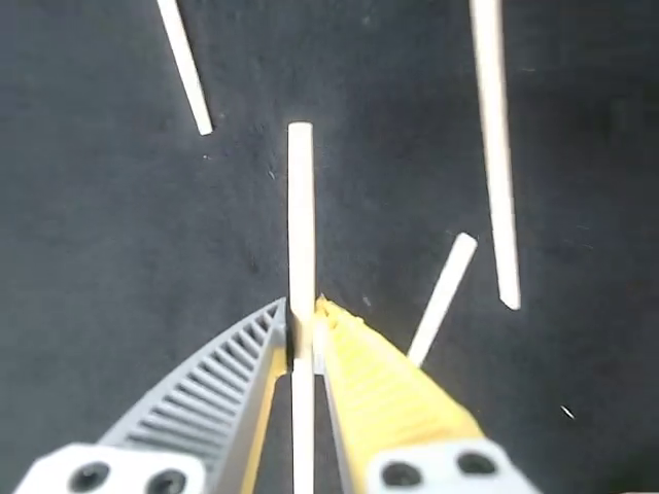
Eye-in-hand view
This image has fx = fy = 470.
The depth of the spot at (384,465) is 7.4 cm.
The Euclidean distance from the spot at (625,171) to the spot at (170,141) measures 17.4 cm.
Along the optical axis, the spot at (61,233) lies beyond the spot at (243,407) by 11.5 cm.
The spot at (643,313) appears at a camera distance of 19.5 cm.
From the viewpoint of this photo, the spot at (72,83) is 17.9 cm away.
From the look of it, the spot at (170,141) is 18.5 cm from the camera.
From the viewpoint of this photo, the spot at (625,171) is 17.5 cm away.
